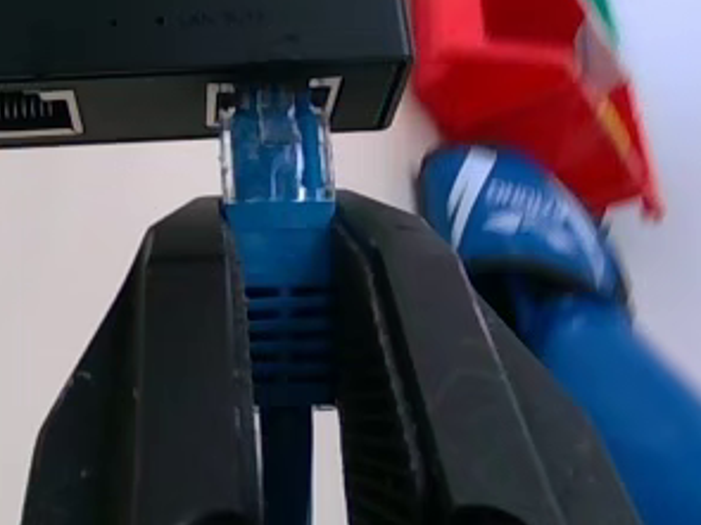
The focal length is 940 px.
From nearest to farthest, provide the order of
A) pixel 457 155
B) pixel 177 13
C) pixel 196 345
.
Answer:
pixel 196 345
pixel 177 13
pixel 457 155

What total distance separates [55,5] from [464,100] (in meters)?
0.43

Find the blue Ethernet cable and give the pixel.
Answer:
(276,165)

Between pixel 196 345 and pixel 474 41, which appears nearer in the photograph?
pixel 196 345

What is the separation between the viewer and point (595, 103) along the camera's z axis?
0.52m

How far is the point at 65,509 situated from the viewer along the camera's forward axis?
0.06 metres

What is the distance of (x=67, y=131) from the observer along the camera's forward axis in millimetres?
106

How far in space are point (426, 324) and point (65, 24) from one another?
2.07 inches

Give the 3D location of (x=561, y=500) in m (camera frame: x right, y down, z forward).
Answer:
(0.013, 0.015, 0.065)

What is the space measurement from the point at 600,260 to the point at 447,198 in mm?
78

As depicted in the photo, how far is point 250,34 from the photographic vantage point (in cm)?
9.9

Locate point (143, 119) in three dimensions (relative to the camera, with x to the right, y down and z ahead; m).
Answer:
(-0.024, -0.016, 0.106)

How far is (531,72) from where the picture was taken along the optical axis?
0.49 metres

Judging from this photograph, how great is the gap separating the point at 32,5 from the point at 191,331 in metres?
0.05

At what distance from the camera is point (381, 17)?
0.338ft

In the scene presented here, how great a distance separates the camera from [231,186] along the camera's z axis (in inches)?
3.84

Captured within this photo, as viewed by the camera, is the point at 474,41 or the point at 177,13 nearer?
the point at 177,13

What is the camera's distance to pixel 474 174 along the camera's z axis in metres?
0.46
